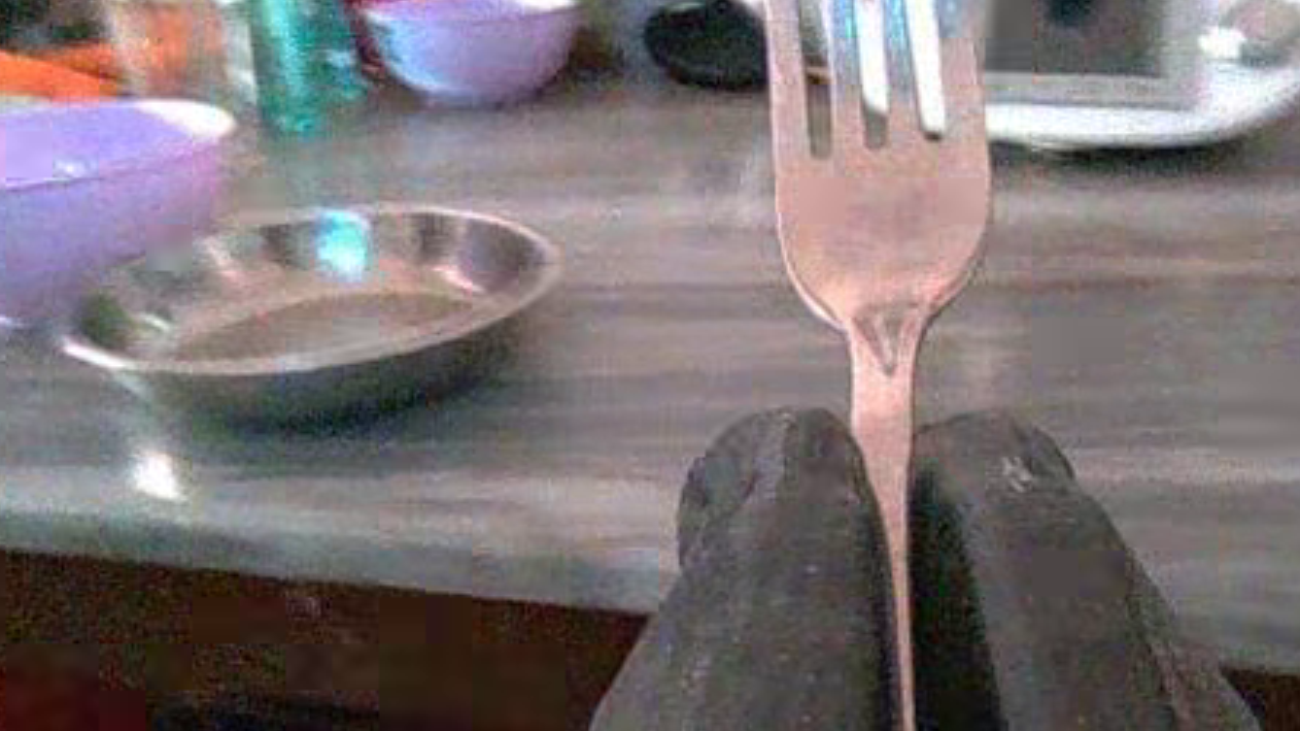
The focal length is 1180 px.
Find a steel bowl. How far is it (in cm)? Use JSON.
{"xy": [333, 310], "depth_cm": 42.7}
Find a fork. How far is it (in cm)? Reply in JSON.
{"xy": [884, 214], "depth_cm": 12.0}
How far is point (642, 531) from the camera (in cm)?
30.4
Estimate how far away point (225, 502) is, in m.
0.33
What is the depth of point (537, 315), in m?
0.43
